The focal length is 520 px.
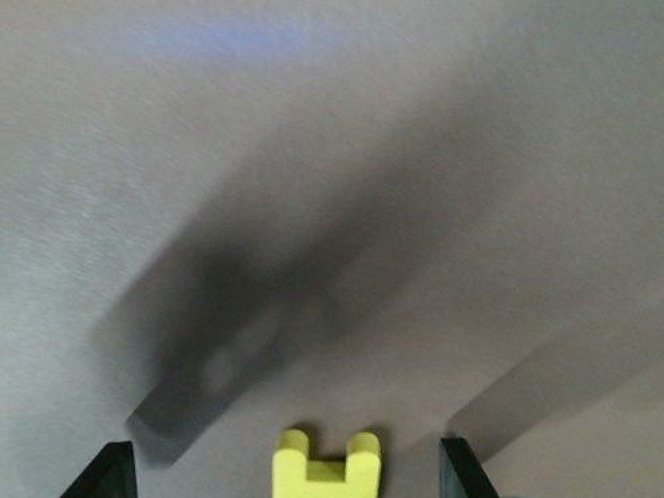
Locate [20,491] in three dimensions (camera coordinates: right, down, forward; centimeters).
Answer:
(-9.7, 7.6, 15.6)

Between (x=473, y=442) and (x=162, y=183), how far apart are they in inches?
4.39

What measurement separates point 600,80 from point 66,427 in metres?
0.165

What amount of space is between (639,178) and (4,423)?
0.181m

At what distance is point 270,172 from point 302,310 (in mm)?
37

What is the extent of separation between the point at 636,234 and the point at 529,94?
0.146ft

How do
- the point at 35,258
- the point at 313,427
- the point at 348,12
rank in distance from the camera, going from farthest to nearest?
the point at 313,427 → the point at 35,258 → the point at 348,12

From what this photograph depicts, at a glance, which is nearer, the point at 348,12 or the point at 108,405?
the point at 348,12

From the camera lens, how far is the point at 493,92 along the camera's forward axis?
0.368 feet

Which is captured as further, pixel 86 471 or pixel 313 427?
pixel 313 427

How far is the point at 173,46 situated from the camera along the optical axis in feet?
0.355

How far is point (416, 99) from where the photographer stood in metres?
0.113

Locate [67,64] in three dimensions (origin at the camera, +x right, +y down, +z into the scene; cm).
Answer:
(-5.7, -3.9, 10.9)

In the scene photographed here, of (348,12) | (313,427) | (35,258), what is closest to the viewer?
(348,12)

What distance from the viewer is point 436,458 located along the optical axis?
0.151m

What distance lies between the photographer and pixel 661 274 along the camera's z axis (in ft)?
0.423

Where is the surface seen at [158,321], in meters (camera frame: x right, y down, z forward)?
(-0.045, 0.019, 0.134)

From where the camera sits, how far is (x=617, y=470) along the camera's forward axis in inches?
6.02

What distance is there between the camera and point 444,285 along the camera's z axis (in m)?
0.130

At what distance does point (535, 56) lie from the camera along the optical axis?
109 mm

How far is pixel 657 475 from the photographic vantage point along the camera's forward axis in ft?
0.504

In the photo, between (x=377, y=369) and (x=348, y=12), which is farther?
(x=377, y=369)

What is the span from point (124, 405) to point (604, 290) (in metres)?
0.132
